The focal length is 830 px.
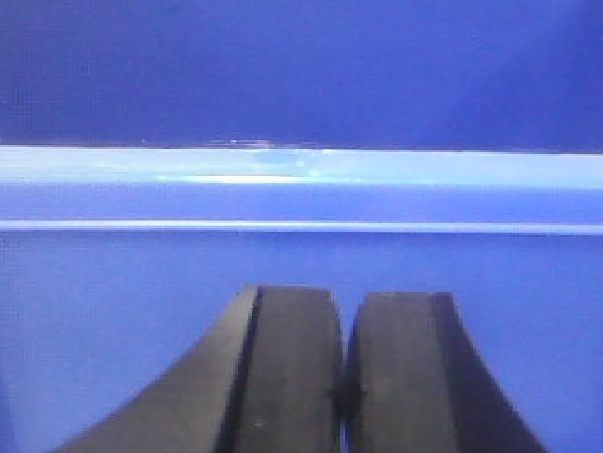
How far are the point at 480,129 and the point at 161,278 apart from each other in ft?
1.111

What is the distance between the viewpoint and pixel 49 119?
0.530m

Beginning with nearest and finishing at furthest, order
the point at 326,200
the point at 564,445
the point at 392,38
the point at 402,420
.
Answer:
the point at 402,420, the point at 326,200, the point at 564,445, the point at 392,38

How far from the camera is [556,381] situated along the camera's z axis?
0.862ft

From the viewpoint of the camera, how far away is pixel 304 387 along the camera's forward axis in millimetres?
97

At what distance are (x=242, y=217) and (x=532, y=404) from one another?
0.123m

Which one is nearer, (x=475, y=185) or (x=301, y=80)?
(x=475, y=185)

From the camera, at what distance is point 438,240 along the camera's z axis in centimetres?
22.3

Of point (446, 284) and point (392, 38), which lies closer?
point (446, 284)

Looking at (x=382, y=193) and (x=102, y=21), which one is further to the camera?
(x=102, y=21)

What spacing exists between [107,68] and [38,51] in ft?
0.170

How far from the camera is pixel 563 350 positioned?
255 millimetres

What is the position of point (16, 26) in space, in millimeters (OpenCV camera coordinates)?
(-185, -130, 537)

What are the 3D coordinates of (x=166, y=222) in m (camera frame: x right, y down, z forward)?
(-0.034, -0.001, 0.212)

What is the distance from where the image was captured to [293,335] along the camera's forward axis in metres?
0.107

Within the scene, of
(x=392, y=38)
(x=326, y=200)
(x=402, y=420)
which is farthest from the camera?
(x=392, y=38)

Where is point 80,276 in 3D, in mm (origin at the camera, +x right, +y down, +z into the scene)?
(-60, 13, 230)

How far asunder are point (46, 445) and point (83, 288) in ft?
0.231

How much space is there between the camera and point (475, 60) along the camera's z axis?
0.520m

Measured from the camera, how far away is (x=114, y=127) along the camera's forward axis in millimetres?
527

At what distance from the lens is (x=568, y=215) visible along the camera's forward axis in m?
0.219
